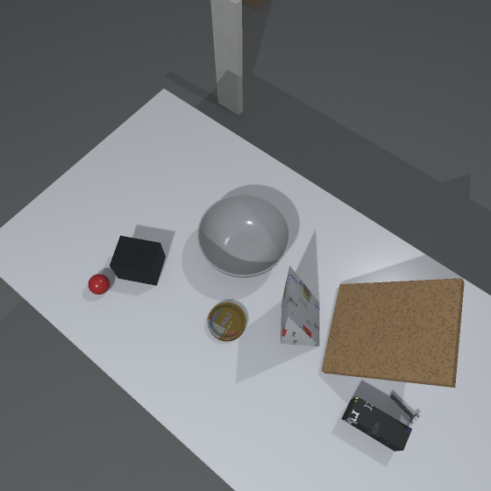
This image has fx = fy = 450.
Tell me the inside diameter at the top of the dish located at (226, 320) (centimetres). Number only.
6.3

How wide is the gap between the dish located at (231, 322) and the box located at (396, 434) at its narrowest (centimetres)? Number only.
22.2

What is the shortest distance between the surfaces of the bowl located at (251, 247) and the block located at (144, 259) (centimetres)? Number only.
7.0

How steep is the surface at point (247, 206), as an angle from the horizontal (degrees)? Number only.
63

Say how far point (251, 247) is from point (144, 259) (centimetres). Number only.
21.4

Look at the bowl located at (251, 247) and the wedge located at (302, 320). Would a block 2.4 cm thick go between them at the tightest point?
yes

